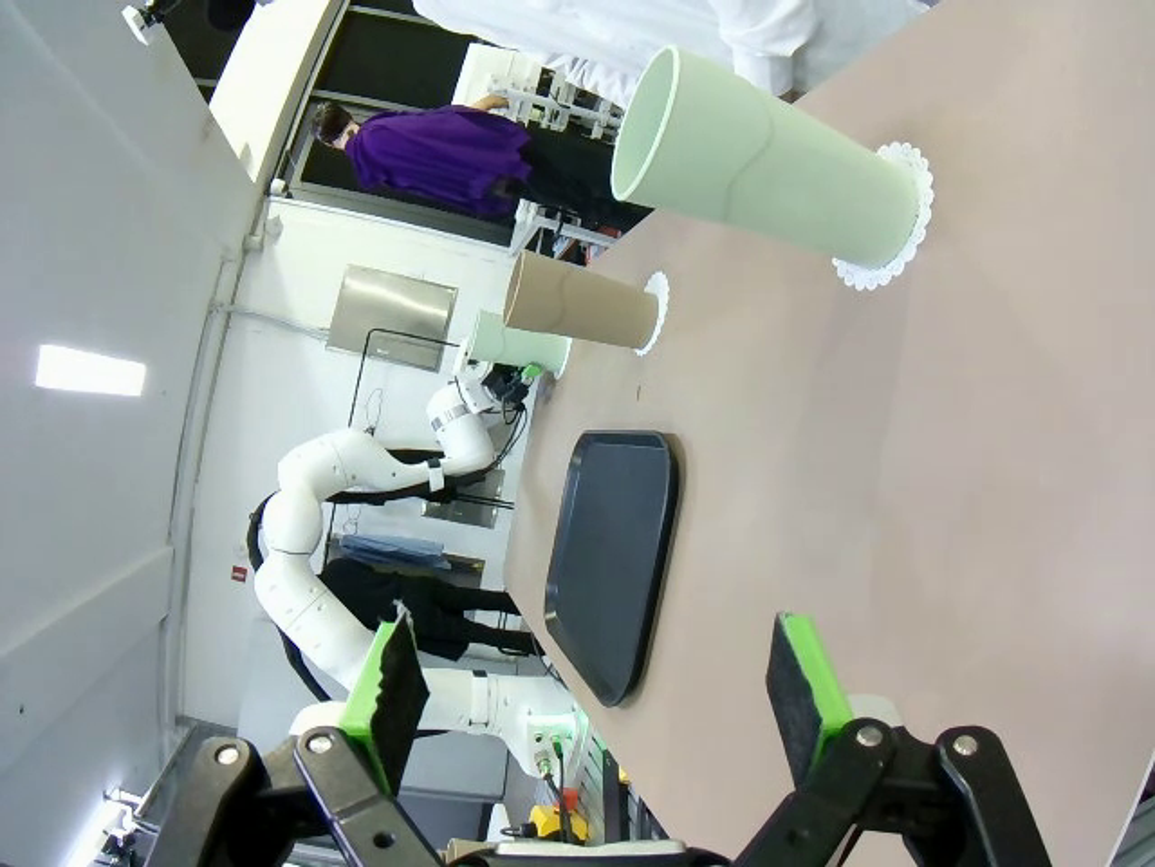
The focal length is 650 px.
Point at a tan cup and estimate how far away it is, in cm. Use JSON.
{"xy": [554, 297], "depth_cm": 65.1}
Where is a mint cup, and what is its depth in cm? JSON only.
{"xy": [711, 149], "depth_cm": 27.8}
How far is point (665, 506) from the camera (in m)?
0.557
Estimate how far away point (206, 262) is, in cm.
363.8
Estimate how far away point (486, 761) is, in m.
4.605
